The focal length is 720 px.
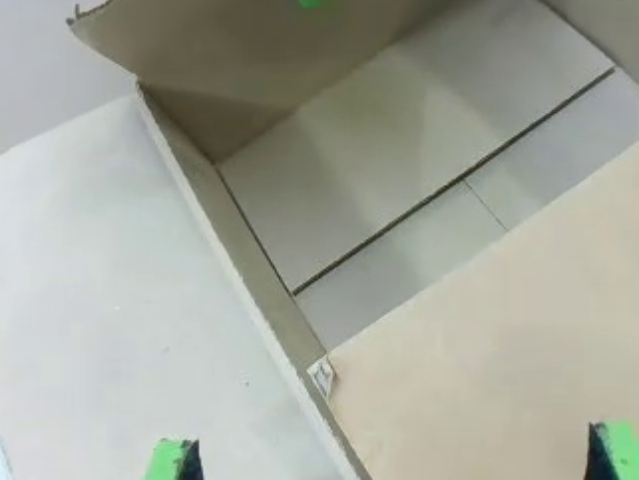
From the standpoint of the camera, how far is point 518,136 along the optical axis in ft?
1.354

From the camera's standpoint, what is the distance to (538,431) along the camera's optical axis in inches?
8.98

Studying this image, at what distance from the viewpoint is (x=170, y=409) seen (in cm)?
29.3

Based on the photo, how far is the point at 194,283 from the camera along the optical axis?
0.326 meters

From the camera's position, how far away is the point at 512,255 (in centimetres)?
24.1

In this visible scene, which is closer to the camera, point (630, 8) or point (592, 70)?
point (630, 8)

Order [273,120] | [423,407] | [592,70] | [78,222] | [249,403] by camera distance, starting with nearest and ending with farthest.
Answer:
[423,407] → [249,403] → [78,222] → [592,70] → [273,120]

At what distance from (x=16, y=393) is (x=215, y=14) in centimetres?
22.2

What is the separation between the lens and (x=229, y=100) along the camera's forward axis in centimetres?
44.8

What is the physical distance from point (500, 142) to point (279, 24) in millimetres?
148

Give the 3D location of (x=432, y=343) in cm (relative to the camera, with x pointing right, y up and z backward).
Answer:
(3.8, -3.5, -24.1)

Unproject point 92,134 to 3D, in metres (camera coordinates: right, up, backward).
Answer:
(-0.128, 0.059, -0.390)

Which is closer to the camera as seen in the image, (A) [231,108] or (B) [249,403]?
(B) [249,403]

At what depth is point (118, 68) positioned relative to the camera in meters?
0.576

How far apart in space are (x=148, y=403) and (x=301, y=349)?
0.264ft

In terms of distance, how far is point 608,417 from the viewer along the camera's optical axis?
22.4cm

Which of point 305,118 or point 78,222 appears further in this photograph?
point 305,118

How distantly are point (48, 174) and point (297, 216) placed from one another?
0.494 ft

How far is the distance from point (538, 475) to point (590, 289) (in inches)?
2.57

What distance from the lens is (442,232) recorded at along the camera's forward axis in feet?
1.330

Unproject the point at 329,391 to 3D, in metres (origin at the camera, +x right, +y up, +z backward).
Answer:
(0.003, -0.052, -0.245)

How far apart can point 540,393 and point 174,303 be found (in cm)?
16.9

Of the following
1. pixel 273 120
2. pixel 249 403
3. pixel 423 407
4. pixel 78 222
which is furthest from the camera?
pixel 273 120
